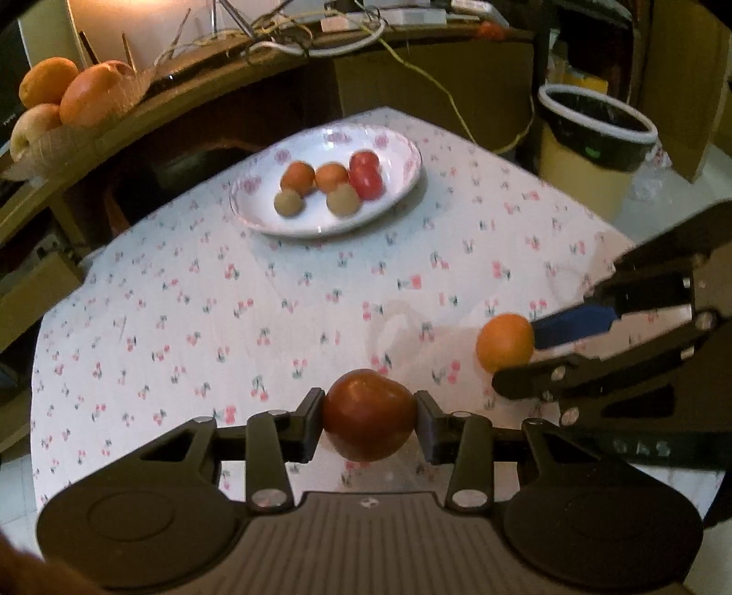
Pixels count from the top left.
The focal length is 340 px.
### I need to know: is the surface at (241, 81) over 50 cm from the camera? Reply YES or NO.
NO.

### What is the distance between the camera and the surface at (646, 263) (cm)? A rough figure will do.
12 cm.

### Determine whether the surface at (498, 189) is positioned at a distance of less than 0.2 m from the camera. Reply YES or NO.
NO.

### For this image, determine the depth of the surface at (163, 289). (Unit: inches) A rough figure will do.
11 in.

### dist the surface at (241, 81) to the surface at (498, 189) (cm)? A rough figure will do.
32 cm.

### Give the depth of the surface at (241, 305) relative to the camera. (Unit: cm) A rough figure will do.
25 cm.

